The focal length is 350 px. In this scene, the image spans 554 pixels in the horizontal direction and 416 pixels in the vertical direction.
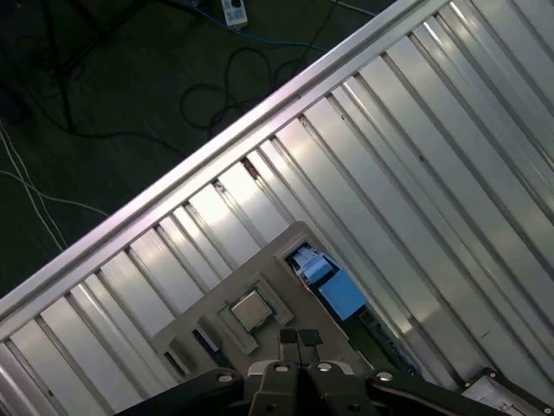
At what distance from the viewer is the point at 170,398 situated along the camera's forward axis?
0.318 feet

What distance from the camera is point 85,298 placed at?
0.37 metres

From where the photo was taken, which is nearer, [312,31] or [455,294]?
[455,294]

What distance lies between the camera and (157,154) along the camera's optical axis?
1206mm

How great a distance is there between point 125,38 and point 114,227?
111.8 cm

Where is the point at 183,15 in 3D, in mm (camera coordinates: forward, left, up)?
(1228, 331, 709)

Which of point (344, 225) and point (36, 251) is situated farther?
point (36, 251)

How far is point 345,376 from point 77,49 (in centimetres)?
143.9

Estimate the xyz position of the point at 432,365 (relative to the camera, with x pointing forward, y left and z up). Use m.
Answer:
(0.379, -0.175, -0.171)

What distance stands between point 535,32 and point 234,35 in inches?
40.94

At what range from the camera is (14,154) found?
3.918ft

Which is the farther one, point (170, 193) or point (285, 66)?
point (285, 66)

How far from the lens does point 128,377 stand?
0.37m

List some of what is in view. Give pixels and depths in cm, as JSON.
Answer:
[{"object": "processor chip", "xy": [251, 310], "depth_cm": 35.4}]

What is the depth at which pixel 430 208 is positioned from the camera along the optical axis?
38.7 cm

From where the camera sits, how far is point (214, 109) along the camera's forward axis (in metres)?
1.22

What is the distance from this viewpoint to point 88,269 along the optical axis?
0.37 m

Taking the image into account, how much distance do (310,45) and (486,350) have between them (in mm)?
1154
